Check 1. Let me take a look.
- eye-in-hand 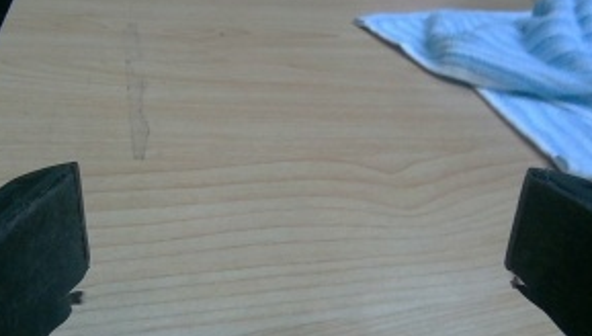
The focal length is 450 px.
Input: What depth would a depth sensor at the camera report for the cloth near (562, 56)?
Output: 0.334 m.
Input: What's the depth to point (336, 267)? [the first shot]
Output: 0.173 m.
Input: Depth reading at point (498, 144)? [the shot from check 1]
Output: 0.269 m.
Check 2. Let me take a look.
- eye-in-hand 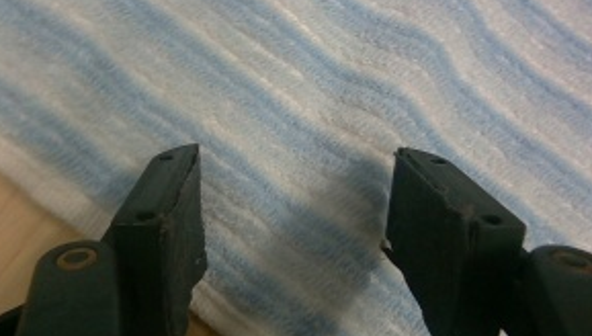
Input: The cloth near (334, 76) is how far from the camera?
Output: 0.138 m.
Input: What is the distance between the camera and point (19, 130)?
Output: 0.117 m.
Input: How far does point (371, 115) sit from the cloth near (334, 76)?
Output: 0.016 m.
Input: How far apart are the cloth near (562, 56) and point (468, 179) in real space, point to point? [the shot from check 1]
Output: 0.165 m.
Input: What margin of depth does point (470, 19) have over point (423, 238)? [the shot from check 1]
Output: 0.216 m.
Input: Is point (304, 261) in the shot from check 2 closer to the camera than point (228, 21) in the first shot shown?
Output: Yep.
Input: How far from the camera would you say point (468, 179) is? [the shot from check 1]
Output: 0.236 m.
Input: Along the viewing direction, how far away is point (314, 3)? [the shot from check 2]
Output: 0.140 m.
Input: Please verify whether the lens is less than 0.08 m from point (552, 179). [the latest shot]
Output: Nope.
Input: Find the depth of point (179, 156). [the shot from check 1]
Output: 0.204 m.
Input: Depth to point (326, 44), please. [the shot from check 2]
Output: 0.139 m.
